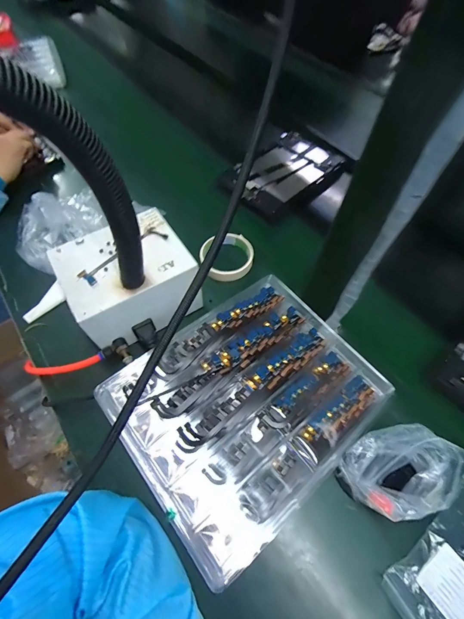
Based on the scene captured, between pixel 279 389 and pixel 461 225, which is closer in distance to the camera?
pixel 279 389

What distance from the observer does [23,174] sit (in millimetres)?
595

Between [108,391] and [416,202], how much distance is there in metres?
0.350

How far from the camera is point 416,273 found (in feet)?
3.024

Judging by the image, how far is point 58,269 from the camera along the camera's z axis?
0.380 meters

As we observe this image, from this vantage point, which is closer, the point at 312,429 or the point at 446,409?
the point at 312,429

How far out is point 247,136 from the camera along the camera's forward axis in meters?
1.305

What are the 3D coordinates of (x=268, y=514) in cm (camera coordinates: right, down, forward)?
(3.5, 19.9, 29.3)

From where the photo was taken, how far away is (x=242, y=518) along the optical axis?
292 mm

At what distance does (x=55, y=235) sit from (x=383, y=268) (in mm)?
896

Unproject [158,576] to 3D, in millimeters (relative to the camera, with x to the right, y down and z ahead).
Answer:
(-65, 233, 264)

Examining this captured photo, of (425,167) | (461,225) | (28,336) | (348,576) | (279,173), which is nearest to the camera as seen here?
(425,167)

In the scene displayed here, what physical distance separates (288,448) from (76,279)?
314 millimetres

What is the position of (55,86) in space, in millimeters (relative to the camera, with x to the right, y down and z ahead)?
(-464, -588, 794)

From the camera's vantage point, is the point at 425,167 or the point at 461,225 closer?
the point at 425,167

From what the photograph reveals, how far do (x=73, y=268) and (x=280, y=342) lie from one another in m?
0.276

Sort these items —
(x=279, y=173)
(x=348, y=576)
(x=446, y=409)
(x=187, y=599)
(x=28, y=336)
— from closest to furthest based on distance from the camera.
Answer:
(x=187, y=599) < (x=348, y=576) < (x=446, y=409) < (x=28, y=336) < (x=279, y=173)

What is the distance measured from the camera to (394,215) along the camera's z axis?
251mm

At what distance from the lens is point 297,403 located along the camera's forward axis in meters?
0.349

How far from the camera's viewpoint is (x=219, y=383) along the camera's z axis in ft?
1.136

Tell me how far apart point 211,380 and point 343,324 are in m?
0.305

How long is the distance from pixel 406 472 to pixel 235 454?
0.202 metres

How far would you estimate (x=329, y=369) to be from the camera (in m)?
0.370
